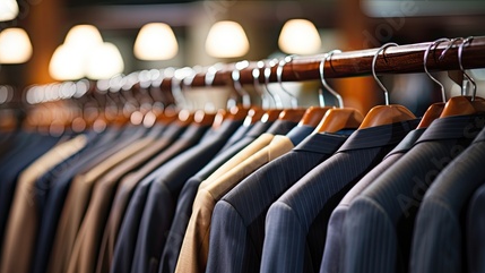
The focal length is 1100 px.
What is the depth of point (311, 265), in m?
1.73
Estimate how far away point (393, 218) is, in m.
1.57
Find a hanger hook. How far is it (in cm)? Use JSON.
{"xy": [425, 64], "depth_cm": 172.9}
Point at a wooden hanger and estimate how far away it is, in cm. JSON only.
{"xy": [436, 105], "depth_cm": 176.1}
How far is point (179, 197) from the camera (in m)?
2.04
